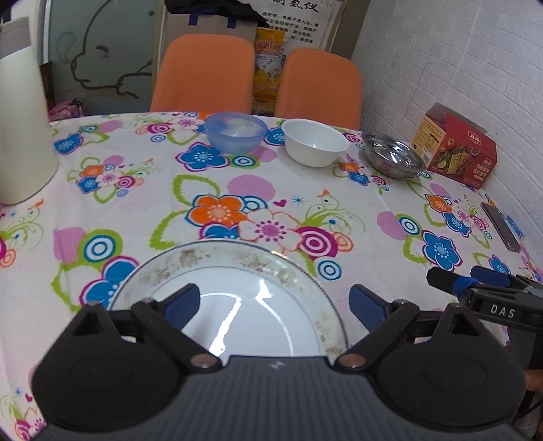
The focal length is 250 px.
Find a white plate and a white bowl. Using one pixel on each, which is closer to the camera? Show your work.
White plate: at (261, 305), depth ≈ 20.5 cm
White bowl: at (319, 138), depth ≈ 43.9 cm
Compare the depths: 20.5 < 43.9
Closer: white plate
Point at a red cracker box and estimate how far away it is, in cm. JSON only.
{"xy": [455, 149], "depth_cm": 49.2}
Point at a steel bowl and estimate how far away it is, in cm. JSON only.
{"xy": [394, 150], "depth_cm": 48.3}
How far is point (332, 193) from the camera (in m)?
0.365
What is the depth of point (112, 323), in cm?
7.1
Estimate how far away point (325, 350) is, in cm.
17.6
